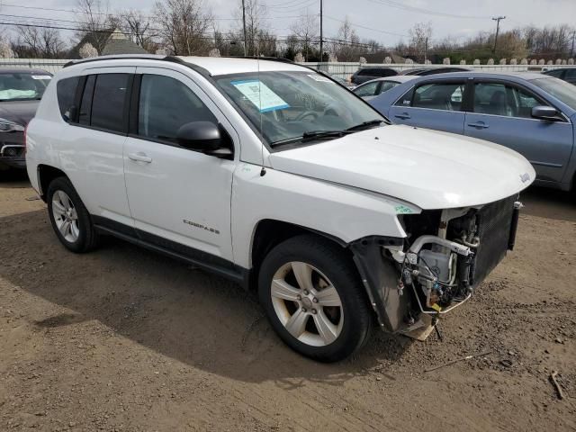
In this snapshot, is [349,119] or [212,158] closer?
[212,158]

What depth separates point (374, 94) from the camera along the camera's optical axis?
1127cm

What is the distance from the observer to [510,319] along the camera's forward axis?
3.46 m

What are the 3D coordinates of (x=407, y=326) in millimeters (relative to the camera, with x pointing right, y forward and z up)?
(700, 2770, -647)

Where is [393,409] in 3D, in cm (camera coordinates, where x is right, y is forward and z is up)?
(59, 262, -107)

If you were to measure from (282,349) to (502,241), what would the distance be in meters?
1.67

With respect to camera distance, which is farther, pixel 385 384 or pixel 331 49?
pixel 331 49

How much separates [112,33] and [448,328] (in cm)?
4622

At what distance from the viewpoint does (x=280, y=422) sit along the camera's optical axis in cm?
256

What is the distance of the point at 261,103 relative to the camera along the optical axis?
3250 millimetres

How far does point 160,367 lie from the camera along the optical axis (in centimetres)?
304

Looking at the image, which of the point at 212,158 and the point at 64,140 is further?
the point at 64,140

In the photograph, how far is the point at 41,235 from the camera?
5.48 meters

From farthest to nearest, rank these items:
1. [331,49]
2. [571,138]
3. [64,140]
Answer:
[331,49] → [571,138] → [64,140]

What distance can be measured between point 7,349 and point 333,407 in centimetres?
232

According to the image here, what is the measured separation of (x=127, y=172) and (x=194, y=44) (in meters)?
25.6

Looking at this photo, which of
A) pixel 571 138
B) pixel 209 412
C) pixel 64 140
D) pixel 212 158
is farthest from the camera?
pixel 571 138

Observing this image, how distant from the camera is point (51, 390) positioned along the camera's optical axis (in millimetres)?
2877

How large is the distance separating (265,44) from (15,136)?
452 cm

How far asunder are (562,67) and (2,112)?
15.0m

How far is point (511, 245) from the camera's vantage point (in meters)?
3.40

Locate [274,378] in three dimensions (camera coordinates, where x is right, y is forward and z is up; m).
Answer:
(-0.08, 2.91, -1.00)

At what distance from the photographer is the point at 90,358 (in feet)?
10.4
